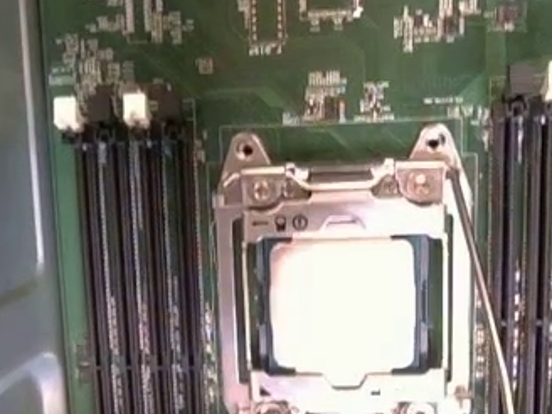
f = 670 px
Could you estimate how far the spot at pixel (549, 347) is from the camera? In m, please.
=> 0.199m
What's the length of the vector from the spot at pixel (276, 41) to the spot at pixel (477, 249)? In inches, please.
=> 3.4in
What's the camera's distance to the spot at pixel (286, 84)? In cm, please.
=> 20.2cm
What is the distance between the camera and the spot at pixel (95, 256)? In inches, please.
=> 8.1in
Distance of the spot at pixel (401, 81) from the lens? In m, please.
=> 0.200m
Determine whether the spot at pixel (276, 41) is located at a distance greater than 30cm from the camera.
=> Nope
